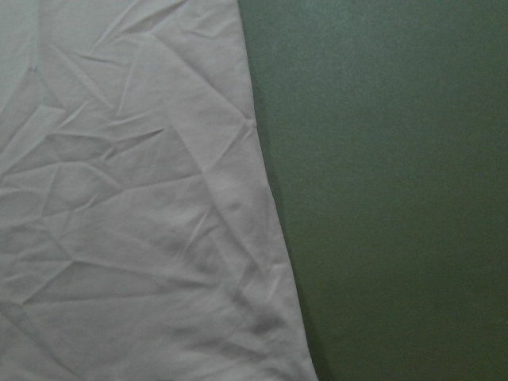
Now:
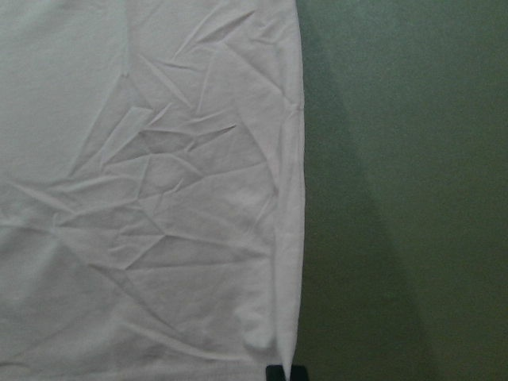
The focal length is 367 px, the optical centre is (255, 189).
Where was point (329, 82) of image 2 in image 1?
[273, 82]
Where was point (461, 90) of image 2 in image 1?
[419, 94]
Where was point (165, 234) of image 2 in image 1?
[73, 260]
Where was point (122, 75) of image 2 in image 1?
[30, 69]
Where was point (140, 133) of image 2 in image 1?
[47, 138]
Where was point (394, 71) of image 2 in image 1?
[346, 70]
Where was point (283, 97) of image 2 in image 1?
[219, 97]
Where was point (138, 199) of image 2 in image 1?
[42, 217]
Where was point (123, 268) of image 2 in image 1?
[20, 302]
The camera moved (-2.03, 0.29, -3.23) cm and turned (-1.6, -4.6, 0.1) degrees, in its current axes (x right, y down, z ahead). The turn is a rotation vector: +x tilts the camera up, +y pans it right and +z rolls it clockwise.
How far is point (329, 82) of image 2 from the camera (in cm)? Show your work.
In image 1: (273, 82)
Lens distortion: small
With the camera's turn undone = (273, 82) rotated by (1.6, 4.6, -0.1) degrees = (303, 70)
Parallax in x = 303 − 329 = -26 px
Pixels from centre = 303 − 255 = 48 px
Depth = (focal length × move right − pixels from centre × move ahead) ÷ parallax = (367 × (-2.03) − 48 × (-3.23)) ÷ (-26) = (-745.01 − (-155.04)) ÷ (-26) = -589.97 ÷ (-26) = 22.7 cm
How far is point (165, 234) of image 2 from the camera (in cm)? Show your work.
In image 1: (73, 260)
Lens distortion: small
With the camera's turn undone = (73, 260) rotated by (1.6, 4.6, -0.1) degrees = (109, 247)
Parallax in x = 109 − 165 = -56 px
Pixels from centre = 109 − 255 = -146 px
Depth = (focal length × move right − pixels from centre × move ahead) ÷ parallax = (367 × (-2.03) − (-146) × (-3.23)) ÷ (-56) = (-745.01 − 471.58) ÷ (-56) = -1216.59 ÷ (-56) = 21.7 cm
